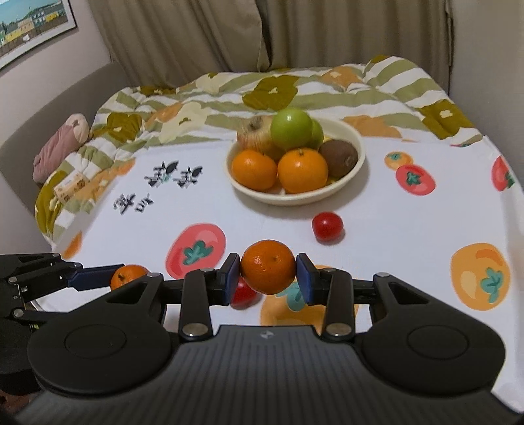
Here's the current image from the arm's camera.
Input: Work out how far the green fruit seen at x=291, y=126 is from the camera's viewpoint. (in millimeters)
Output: 285 millimeters
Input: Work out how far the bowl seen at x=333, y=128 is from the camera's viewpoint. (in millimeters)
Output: 370 millimeters
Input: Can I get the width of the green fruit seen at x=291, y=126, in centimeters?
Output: 5.2 centimeters
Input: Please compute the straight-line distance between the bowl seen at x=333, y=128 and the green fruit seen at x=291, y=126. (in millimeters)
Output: 118 millimeters
